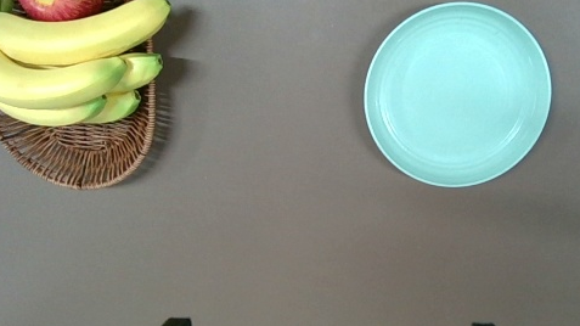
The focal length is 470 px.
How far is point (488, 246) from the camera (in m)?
0.58
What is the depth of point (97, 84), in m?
0.46
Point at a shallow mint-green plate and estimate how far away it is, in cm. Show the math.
Location: (459, 86)
Edges: (365, 94), (550, 94)
Size in the image = 550 - 365 = 185 px
Physical size ≈ 20.1 cm
Distance from the camera = focal length * physical size / size in the image = 470 * 20.1 / 185 = 51.1 cm
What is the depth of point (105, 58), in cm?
46.4
